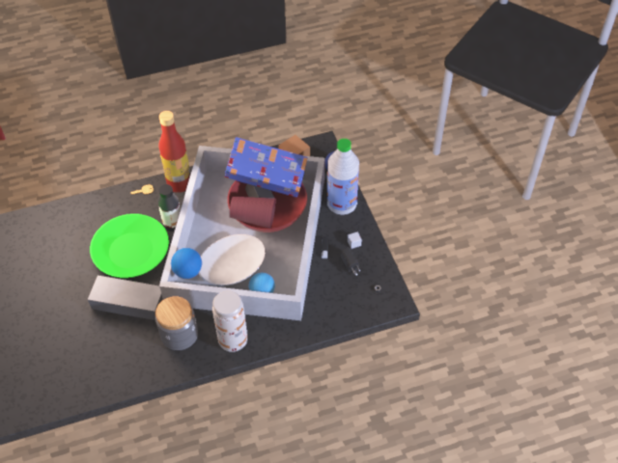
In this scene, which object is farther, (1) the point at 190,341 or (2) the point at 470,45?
(2) the point at 470,45

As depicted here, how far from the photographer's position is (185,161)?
79.77 inches

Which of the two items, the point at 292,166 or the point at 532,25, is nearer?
the point at 292,166

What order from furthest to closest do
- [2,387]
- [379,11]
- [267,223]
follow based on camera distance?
1. [379,11]
2. [267,223]
3. [2,387]

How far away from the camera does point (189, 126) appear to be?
134.45 inches

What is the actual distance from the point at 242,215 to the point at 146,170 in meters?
1.44

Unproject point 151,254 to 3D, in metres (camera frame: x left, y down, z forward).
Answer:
(0.357, 0.051, 1.979)

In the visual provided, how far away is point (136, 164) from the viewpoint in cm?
330.2

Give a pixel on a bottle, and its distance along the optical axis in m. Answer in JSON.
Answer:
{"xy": [169, 207], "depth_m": 1.951}

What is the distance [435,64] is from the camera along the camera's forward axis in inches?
142.36

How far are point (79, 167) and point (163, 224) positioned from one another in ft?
4.60

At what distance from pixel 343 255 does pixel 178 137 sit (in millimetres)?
456

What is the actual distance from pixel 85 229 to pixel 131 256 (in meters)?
0.14

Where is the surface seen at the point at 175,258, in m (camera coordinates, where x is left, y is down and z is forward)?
(0.282, 0.058, 1.846)

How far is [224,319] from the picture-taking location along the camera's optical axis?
5.664ft

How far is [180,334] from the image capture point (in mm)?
1780

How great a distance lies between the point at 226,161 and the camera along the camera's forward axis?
6.859ft

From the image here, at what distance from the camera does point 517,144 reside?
3.35 meters
